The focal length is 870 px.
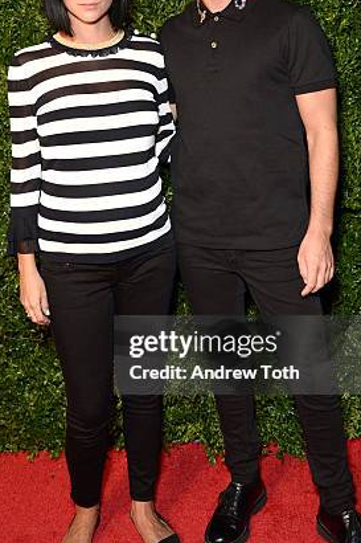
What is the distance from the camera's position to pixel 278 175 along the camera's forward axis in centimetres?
294

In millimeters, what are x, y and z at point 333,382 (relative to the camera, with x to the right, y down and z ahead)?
(541, 388, 3090)

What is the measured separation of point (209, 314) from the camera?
321 centimetres

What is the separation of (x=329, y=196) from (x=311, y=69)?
429 millimetres

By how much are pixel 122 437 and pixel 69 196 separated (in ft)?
5.08

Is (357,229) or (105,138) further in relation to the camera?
(357,229)

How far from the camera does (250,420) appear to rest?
336 centimetres

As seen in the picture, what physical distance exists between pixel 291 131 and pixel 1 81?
49.4 inches

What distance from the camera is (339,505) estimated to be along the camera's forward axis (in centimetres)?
319

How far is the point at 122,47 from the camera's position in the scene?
284 centimetres

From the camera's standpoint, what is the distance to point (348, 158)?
360 cm

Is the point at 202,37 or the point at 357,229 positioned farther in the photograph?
the point at 357,229

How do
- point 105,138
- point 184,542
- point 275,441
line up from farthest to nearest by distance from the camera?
1. point 275,441
2. point 184,542
3. point 105,138

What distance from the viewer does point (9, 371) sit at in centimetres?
386

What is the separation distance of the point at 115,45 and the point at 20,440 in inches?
78.3

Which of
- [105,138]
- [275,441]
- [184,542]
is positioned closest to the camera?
[105,138]

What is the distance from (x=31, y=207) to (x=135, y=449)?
0.98m

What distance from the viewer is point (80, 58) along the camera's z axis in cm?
278

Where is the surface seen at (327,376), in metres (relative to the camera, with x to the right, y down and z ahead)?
(0.51, 0.37, 3.07)

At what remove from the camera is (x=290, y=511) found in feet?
11.6

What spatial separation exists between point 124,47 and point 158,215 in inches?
22.6

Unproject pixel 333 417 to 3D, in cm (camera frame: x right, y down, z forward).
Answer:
(54, 51, 307)

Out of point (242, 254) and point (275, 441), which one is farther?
point (275, 441)
